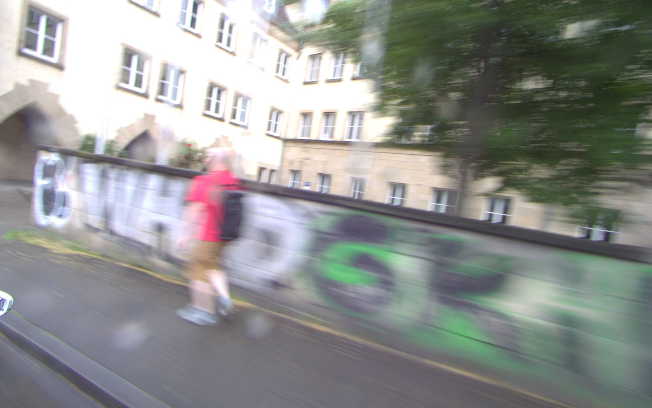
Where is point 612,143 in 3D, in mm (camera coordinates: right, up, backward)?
(2799, 660, -3297)

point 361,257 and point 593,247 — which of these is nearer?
point 593,247

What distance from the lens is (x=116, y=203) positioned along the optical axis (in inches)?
219

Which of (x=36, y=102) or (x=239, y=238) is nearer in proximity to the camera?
(x=239, y=238)

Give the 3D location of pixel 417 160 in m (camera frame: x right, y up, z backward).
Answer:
(4.78, 2.68, -17.87)

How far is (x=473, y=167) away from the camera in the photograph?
169 inches

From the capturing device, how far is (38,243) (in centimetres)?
647

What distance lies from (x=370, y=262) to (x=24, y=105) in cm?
1609

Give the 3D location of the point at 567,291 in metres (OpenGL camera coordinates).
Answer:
(1.91, -0.60, -2.66)

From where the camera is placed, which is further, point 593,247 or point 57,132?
point 57,132

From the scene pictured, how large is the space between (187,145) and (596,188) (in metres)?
18.6

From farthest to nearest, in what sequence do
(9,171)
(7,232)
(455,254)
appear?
(9,171) > (7,232) > (455,254)

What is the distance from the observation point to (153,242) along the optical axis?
506cm

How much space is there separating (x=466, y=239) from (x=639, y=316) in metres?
1.29

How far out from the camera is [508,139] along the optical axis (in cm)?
365

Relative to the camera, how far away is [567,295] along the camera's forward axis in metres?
2.68

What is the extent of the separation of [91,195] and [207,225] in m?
3.97

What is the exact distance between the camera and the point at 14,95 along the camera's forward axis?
12.7 metres

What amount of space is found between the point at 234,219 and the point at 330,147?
18761 mm

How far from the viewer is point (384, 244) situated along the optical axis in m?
3.37

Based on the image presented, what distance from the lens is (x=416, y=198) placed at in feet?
58.2

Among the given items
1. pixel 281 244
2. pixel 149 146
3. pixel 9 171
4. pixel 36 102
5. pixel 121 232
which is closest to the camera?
pixel 281 244

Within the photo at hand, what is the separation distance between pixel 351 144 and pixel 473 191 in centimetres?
1647
